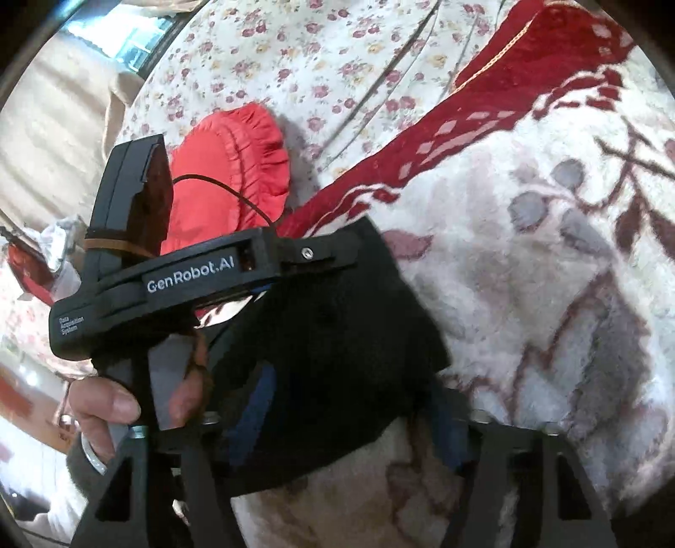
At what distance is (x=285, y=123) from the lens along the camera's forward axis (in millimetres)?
363

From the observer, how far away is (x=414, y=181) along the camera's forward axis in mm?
179

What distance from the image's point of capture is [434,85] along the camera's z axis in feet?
0.898

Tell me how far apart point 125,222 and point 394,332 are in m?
0.138

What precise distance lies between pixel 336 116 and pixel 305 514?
0.470 meters

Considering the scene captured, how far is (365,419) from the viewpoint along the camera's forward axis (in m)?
0.117

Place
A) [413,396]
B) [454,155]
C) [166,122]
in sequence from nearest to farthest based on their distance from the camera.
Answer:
[413,396] → [454,155] → [166,122]

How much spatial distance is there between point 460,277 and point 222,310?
11.85 inches

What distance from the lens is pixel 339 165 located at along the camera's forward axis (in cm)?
38.5

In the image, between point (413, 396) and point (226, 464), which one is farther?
point (413, 396)

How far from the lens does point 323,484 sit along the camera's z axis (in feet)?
0.386

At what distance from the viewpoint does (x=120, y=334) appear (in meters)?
0.074

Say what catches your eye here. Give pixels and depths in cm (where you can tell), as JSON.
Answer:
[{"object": "red frilled cushion", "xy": [236, 169], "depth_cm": 32.9}, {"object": "pants", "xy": [338, 337]}, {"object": "red-and-white plush blanket", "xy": [549, 274], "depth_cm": 8.0}]

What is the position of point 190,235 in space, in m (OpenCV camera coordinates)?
(-0.247, -0.106, 0.375)

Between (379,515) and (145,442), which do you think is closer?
(145,442)

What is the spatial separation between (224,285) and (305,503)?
5.20 inches

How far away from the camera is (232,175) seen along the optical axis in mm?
333

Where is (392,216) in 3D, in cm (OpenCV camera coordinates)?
(3.8, -6.0, 18.0)
